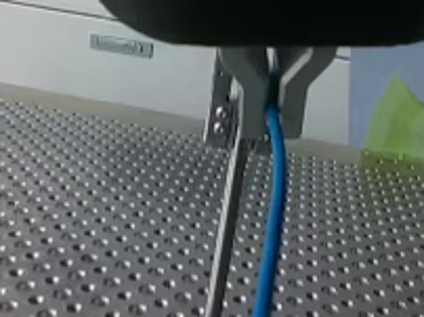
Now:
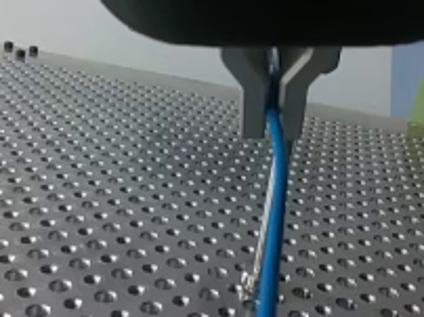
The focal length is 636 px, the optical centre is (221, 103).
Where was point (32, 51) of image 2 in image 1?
out of view
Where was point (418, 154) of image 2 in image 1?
[370, 188]
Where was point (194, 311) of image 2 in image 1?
out of view
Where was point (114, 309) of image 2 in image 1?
out of view
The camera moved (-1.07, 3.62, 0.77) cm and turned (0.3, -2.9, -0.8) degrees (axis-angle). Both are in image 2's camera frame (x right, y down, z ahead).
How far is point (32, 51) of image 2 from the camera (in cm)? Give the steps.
Same point in image 1: out of view, so can't triangulate
Estimated depth: about 70.2 cm
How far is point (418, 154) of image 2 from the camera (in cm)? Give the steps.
Same point in image 1: (370, 188)
Lens distortion: small
Corrected for the turn = (370, 188) rotated by (-0.3, 2.9, 0.8) degrees = (403, 195)
Parallax in y = 195 - 154 = 41 px
Pixels from centre = 195 - 103 = 92 px
Depth = (focal length * move down - pixels from centre * move ahead) / parallax = (636 * 3.62 - 92 * 0.77) / 41 = (2302.32 - 70.84) / 41 = 2231.48 / 41 = 54.4 cm
